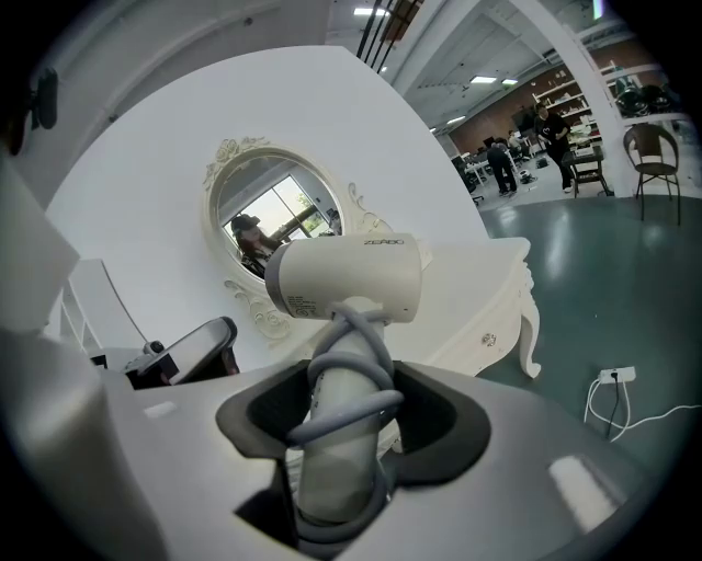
Would you say the hair dryer seen at (346, 281) lies more than 300 millimeters from where the camera is?
Answer:
Nope
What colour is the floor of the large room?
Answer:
Green
More than 100 millimeters between the camera and the dressing table seen at (497, 294)?
Answer:
Yep
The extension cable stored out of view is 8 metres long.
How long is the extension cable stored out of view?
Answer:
8 metres
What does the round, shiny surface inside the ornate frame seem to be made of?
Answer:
Mirrored glass
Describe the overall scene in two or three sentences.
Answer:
A pale hair dryer with its cord wrapped around the handle is held in front of a white, ornate dressing table with a mirror. Behind it is a large open room with a green floor, a brown chair, and people near shelves and equipment. A person wearing a headset is reflected in the mirror.
